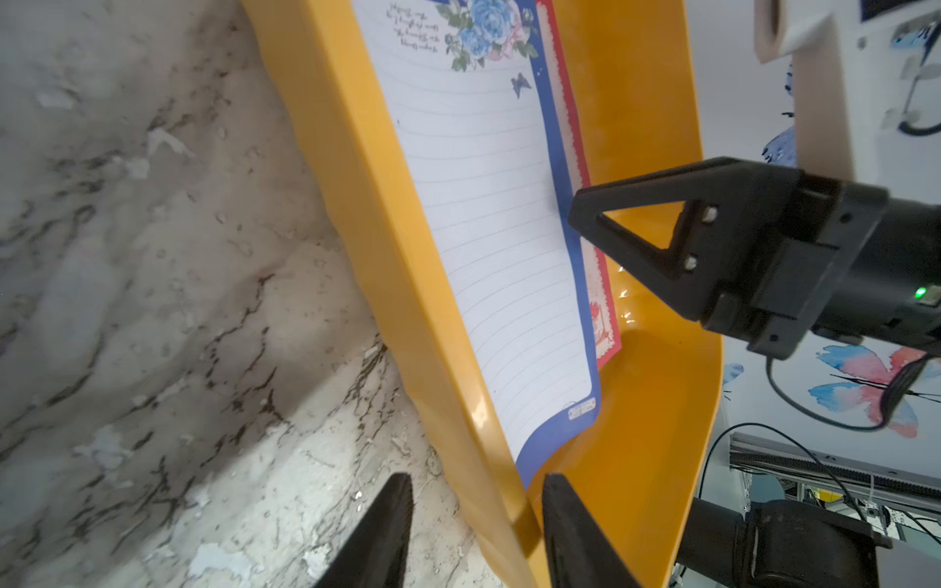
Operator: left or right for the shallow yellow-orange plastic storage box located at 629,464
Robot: Right
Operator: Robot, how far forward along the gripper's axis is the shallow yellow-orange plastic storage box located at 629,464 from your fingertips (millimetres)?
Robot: 84 mm
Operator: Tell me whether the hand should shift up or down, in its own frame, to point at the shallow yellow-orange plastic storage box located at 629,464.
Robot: Down
